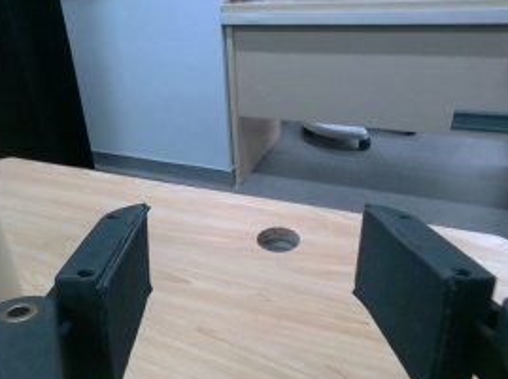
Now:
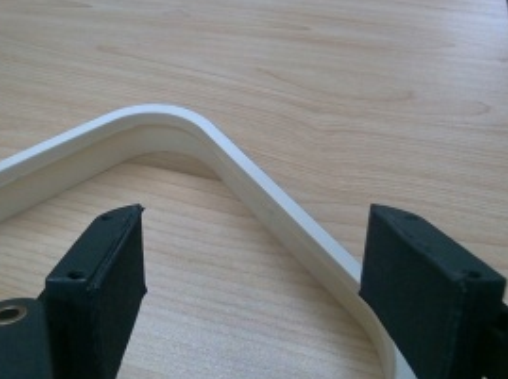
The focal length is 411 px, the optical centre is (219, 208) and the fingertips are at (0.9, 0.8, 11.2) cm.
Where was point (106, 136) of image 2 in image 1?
out of view
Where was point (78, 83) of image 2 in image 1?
[183, 367]
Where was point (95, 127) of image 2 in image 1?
out of view
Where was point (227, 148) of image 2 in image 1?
out of view
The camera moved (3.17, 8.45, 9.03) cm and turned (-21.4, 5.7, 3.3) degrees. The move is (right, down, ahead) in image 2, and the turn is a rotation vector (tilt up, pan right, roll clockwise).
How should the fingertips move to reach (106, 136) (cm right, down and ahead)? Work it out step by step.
Match in image 1: out of view, so can't triangulate
Depth ≈ 19.9 cm
Right of the camera = (x − centre x) × depth / focal length = (106 − 219) × 19.9 / 411 = -5.5 cm
Down from the camera = (y − centre y) × depth / focal length = (136 − 208) × 19.9 / 411 = -3.5 cm
Offset = (right, down, depth) − fingertips = (-5.5, -3.5, 19.9) − (0.9, 0.8, 11.2) = (-6.4, -4.3, 8.7) cm
Would closing now pinch that exact spot? no
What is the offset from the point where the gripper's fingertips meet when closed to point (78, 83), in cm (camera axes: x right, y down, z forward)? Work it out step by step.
Match in image 1: (183, 367)
Lens distortion: small
Without the rotation = (183, 367) rotated by (21.4, -5.7, -3.3) degrees = (149, 210)
Shift in y = 210 − 83 = 127 px
Pixels from centre = 210 − 208 = 2 px
Depth = (focal length × move down − pixels from centre × move ahead) / shift = (411 × 8.45 − 2 × 9.03) / 127 = (3472.95 − 18.06) / 127 = 3454.89 / 127 = 27.2 cm
Right of the camera = (x − centre x) × depth / focal length = (78 − 219) × 27.2 / 411 = -9.3 cm
Down from the camera = (y − centre y) × depth / focal length = (83 − 208) × 27.2 / 411 = -8.3 cm
Offset = (right, down, depth) − fingertips = (-9.3, -8.3, 27.2) − (0.9, 0.8, 11.2) = (-10.2, -9.1, 16.0) cm
Would closing now pinch that exact spot? no
